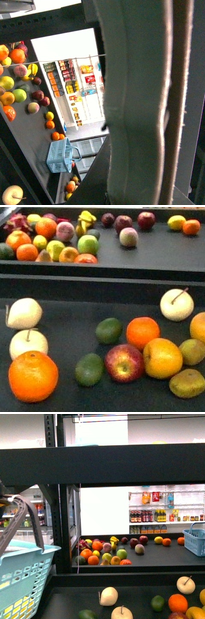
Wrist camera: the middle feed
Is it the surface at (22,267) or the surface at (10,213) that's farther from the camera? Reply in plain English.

Of the surface at (22,267) and the surface at (10,213), the one sitting further away is the surface at (10,213).

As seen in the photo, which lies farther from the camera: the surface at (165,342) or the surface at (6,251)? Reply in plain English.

Of the two, the surface at (165,342) and the surface at (6,251), the farther is the surface at (6,251).

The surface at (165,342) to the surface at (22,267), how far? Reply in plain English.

The Euclidean distance from the surface at (165,342) to the surface at (22,267) measures 67.4 centimetres.

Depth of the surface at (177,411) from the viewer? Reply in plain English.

Relative to the camera, the surface at (177,411) sits at a depth of 64.1 centimetres.

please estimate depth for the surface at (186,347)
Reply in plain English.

The image puts the surface at (186,347) at a depth of 76.7 centimetres.

